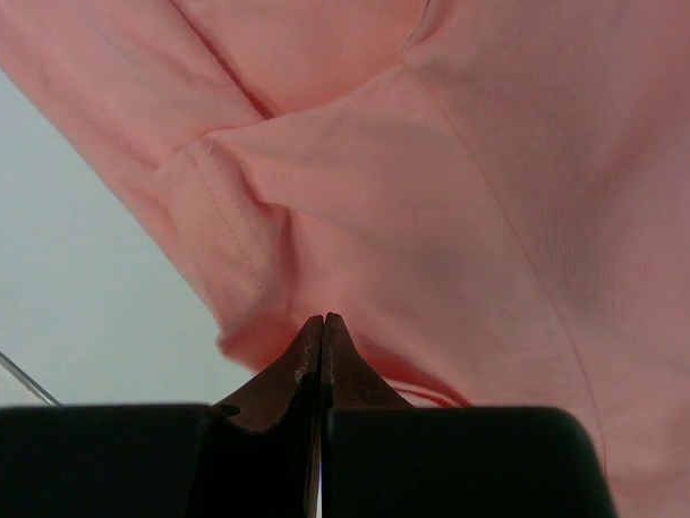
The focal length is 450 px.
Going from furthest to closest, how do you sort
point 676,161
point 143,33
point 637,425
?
point 637,425
point 143,33
point 676,161

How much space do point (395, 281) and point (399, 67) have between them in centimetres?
7.0

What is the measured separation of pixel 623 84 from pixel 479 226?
50mm

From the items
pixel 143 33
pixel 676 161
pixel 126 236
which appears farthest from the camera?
pixel 126 236

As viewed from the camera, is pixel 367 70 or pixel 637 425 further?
pixel 637 425

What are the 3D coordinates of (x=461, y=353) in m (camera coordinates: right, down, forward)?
(0.043, 0.035, 0.164)

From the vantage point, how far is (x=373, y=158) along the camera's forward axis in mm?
134

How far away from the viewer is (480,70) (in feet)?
0.37

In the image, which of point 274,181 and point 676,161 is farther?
point 274,181

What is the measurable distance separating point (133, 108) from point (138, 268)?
92 millimetres

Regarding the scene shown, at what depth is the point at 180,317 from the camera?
0.23m

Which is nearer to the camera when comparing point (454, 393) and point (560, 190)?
point (560, 190)

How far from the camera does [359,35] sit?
0.12 metres

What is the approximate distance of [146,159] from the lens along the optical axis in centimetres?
15.5

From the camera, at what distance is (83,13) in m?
0.14

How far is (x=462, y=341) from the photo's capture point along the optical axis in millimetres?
162

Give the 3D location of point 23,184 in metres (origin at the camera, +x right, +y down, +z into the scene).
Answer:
(-0.152, -0.035, 0.209)

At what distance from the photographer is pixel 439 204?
136mm

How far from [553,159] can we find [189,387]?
22.7cm

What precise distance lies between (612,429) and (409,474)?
0.17 metres

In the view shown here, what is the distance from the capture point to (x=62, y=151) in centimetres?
19.0

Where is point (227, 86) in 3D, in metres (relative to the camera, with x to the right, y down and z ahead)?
(-0.036, -0.053, 0.138)

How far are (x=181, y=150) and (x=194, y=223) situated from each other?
2.4cm
